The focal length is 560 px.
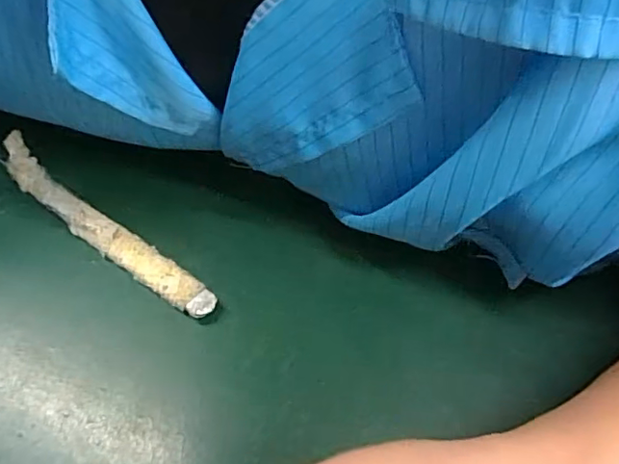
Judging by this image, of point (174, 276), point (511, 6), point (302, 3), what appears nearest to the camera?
point (511, 6)

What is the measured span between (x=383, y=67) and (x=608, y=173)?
0.069 m

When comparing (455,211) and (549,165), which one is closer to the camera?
(549,165)

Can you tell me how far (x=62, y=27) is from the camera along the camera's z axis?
0.545 feet

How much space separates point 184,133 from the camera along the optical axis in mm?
204

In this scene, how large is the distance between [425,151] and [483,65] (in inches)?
1.30

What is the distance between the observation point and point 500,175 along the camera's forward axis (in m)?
0.175

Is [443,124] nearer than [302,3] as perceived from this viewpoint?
No

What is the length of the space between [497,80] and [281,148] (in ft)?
0.244

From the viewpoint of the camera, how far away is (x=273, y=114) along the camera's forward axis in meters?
0.182

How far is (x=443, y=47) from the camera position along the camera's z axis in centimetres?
15.6

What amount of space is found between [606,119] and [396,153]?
61 millimetres

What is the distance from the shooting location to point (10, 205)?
23.5 cm

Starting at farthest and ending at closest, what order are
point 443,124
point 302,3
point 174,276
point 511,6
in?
point 174,276
point 443,124
point 302,3
point 511,6

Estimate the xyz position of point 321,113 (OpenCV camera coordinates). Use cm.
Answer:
(0.4, -3.8, 17.8)

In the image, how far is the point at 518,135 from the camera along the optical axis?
0.546 feet

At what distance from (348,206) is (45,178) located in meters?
0.132

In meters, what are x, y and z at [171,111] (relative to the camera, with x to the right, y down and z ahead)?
(-0.048, -0.042, 0.193)

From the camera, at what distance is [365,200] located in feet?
0.664

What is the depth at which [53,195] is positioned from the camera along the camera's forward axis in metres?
0.231

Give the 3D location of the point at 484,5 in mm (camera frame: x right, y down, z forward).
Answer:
(41, -53, 130)

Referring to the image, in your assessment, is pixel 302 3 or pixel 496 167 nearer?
pixel 302 3
